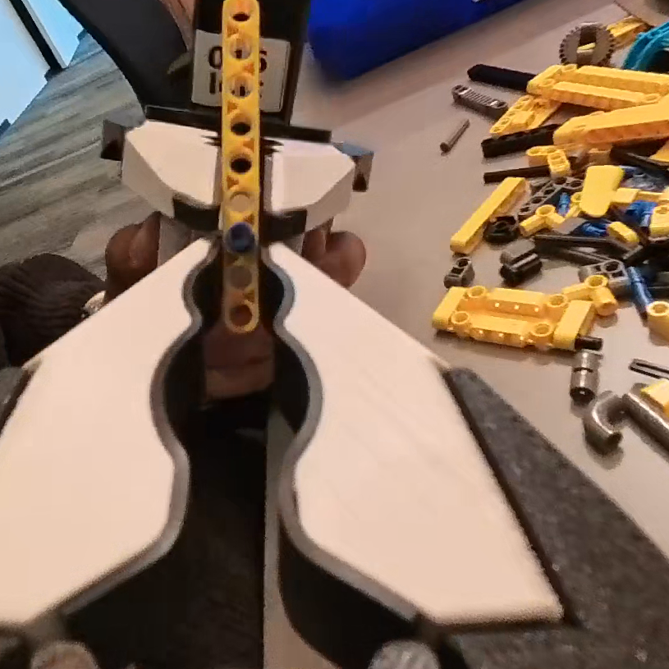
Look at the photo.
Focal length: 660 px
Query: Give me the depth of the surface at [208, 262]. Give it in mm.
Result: 121 millimeters
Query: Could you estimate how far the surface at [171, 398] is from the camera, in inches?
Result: 3.7 inches
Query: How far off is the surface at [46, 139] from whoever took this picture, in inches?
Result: 150.6 inches
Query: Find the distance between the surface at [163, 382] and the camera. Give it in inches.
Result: 3.6 inches
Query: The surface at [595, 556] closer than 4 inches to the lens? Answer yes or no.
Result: yes
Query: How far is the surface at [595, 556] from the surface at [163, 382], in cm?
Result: 5.7 centimeters
